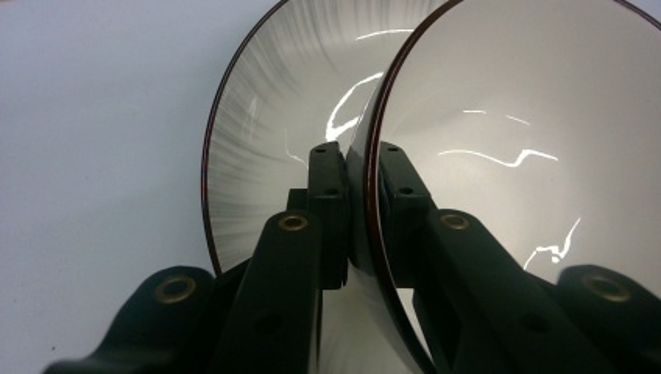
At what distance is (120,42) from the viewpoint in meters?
0.133

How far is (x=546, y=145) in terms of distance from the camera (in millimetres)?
126

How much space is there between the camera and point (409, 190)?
0.076 m

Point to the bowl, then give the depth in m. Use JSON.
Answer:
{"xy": [530, 141], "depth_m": 0.127}

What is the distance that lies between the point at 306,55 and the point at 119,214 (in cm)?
9.0

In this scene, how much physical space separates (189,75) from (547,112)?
13.7 cm

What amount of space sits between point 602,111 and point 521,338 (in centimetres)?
10.0

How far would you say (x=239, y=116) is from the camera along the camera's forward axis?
113mm

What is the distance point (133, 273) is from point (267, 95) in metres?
0.078

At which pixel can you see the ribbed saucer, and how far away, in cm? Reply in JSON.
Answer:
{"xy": [264, 156], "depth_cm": 12.3}

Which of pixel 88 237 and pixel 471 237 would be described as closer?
pixel 471 237

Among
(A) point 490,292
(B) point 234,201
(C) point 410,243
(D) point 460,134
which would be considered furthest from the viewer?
(D) point 460,134

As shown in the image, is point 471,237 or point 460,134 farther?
point 460,134

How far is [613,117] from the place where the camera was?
10.8 cm

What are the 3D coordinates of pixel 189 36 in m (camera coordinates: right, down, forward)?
(-0.059, -0.063, 0.140)

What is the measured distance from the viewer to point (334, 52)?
0.138m

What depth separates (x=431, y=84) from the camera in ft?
0.394

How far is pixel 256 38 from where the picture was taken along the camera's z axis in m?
0.114

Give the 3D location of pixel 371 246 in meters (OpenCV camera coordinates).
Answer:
(0.009, 0.013, 0.075)
